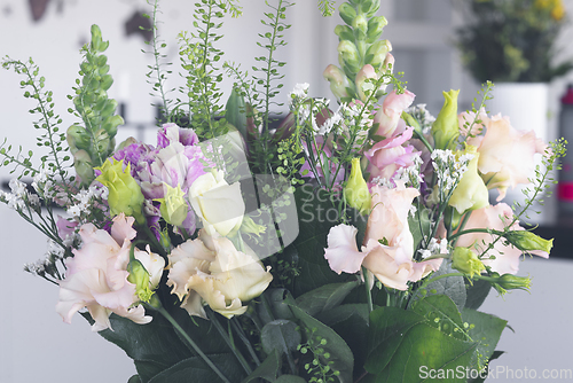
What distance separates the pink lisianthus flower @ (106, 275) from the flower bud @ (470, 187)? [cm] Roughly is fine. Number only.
25
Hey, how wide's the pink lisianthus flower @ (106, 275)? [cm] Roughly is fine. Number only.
8
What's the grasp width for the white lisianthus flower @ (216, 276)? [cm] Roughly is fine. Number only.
6
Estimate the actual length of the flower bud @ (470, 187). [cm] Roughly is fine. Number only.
4
